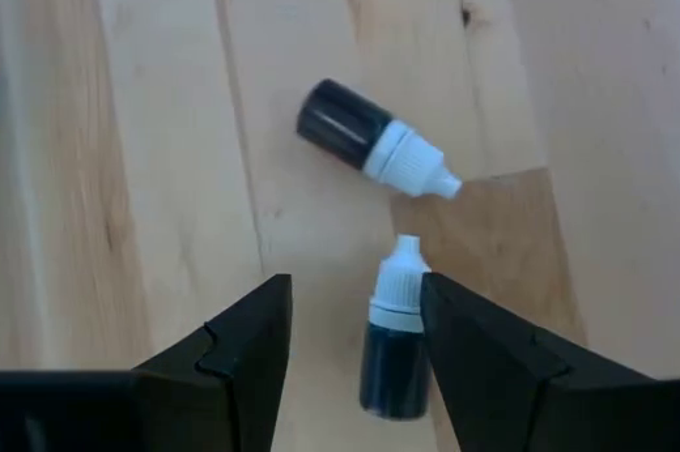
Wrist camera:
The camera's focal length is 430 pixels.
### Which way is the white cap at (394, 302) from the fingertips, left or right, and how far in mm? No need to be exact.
right 9

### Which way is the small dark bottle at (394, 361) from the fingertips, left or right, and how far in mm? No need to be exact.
right 9

